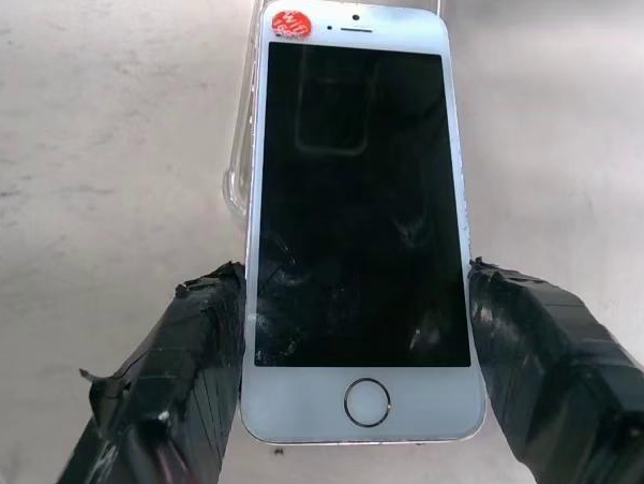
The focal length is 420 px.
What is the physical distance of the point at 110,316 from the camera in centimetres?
11.3

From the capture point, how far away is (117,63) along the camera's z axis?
130mm

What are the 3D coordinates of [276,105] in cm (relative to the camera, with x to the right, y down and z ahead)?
(-1.2, -3.6, 11.3)

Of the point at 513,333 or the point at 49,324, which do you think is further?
the point at 49,324

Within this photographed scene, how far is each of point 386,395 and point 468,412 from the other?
1.9 centimetres

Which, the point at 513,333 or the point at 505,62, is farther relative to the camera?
the point at 505,62

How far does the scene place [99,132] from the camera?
0.125 metres

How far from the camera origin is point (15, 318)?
0.110 metres

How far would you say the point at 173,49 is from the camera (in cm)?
13.4

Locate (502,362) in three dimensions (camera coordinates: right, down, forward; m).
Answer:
(0.036, 0.024, 0.084)

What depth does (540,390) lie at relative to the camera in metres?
0.068

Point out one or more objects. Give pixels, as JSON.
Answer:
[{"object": "clear plastic phone case", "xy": [244, 151]}]

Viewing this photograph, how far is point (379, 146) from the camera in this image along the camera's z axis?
0.113 meters

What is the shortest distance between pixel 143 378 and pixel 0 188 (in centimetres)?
9.4

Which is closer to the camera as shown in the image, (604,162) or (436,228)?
(436,228)

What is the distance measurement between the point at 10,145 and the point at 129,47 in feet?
0.152

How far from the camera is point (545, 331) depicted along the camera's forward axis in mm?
68
